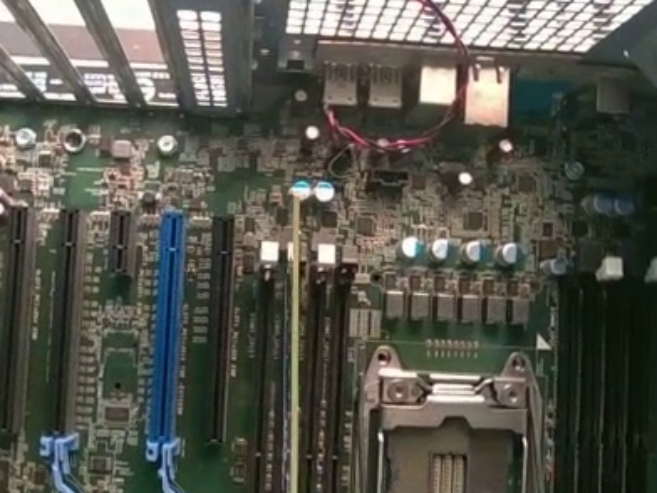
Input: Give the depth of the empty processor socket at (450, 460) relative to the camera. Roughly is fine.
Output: About 270 millimeters.
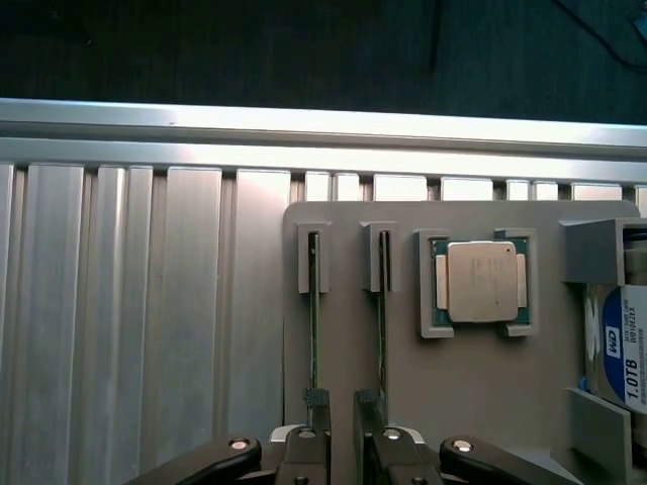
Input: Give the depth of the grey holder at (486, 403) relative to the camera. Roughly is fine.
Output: About 221 millimeters.
